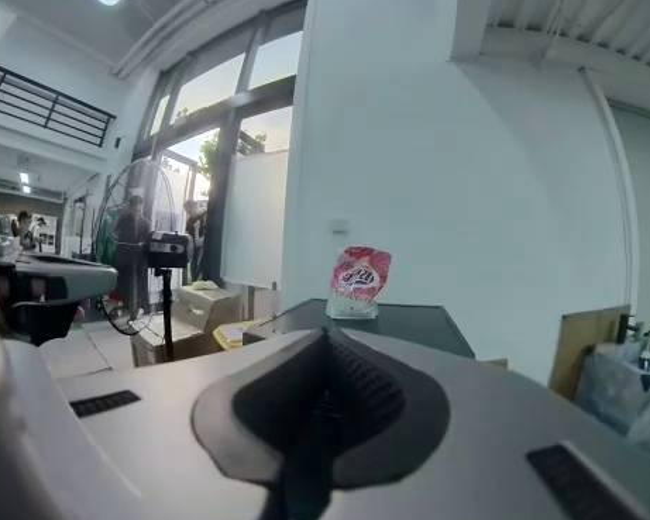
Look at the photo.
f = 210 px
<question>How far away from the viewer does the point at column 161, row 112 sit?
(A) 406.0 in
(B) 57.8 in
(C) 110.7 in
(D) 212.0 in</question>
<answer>C</answer>
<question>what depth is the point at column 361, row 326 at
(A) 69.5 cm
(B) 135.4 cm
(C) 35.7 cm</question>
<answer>A</answer>
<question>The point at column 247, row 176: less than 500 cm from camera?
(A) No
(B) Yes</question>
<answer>B</answer>
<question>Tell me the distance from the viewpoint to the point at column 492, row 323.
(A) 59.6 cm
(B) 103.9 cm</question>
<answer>B</answer>
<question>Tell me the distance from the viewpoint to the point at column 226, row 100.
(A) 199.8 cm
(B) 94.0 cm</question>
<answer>A</answer>
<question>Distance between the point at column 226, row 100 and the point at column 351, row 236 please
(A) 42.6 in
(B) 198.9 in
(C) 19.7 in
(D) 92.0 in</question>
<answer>D</answer>
